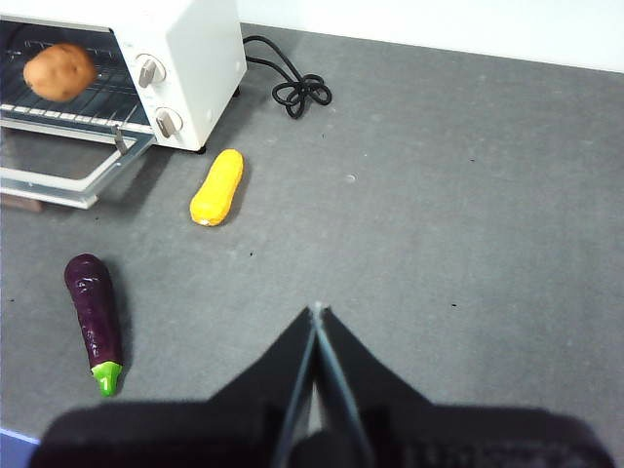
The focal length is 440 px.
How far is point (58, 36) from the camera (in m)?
0.66
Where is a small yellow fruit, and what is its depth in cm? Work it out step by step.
Location: (217, 184)
Edge pixels: (204, 179), (233, 196)
Apparent size = √((233 - 204)² + (196 - 179)²) = 34 px
Actual size ≈ 4.4 cm
Depth = focal length · actual size / apparent size = 440 · 4.4 / 34 = 56.9 cm
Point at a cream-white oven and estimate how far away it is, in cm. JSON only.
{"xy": [200, 50], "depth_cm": 55.7}
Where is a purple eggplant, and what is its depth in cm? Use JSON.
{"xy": [93, 308], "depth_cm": 46.3}
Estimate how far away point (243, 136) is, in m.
0.67
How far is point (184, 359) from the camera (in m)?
0.46
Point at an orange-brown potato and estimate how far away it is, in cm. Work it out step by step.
Location: (59, 71)
Edge pixels: (34, 93), (85, 52)
Apparent size = √((85 - 34)² + (93 - 52)²) = 65 px
Actual size ≈ 8.5 cm
Depth = focal length · actual size / apparent size = 440 · 8.5 / 65 = 57.5 cm
